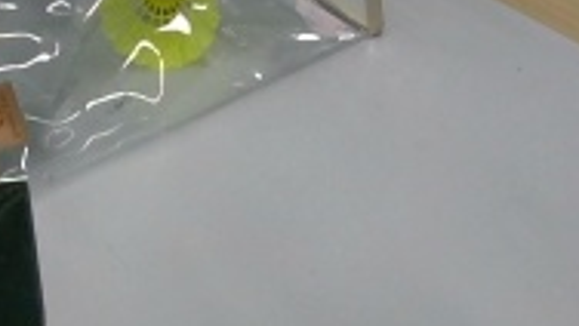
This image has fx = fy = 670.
Prompt: Please report the distance between the lens and the surface at x=540, y=106. Use inches.
Response: 14.3 inches

Prompt: What is the distance between the camera and the surface at x=201, y=290? Use inches.
Response: 11.1 inches

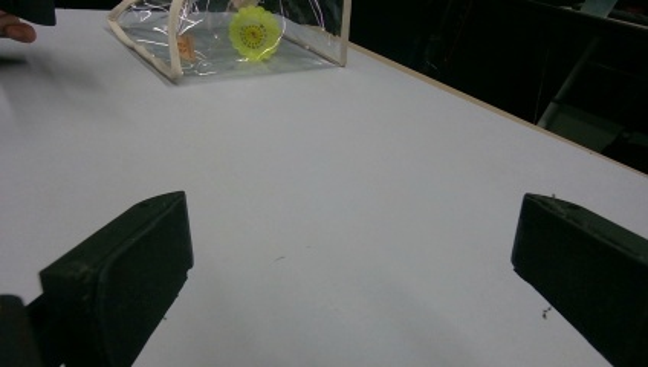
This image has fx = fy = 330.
Prompt: Please report the distance between the lens and the surface at x=321, y=271. Use inches.
Response: 7.2 inches

Prompt: What is the distance between the camera and the surface at x=126, y=28? Use inches.
Response: 17.6 inches

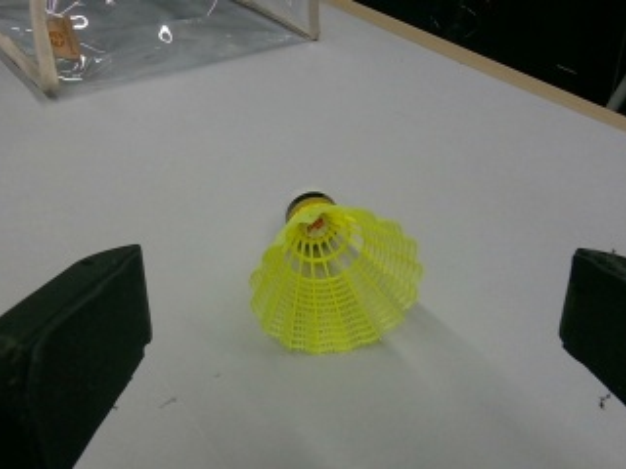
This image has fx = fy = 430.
Prompt: Please report the distance between the lens and the surface at x=77, y=94. Use inches.
Response: 12.0 inches

Prompt: What is the distance between the camera and the surface at x=85, y=421? Use inches.
Response: 2.6 inches

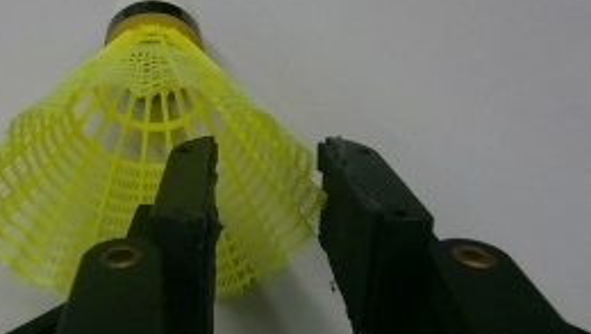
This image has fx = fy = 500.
Prompt: Please report the distance between the lens and the surface at x=467, y=205. Use inches.
Response: 5.6 inches

Prompt: What is the distance between the camera and the surface at x=489, y=173? Use inches.
Response: 5.9 inches

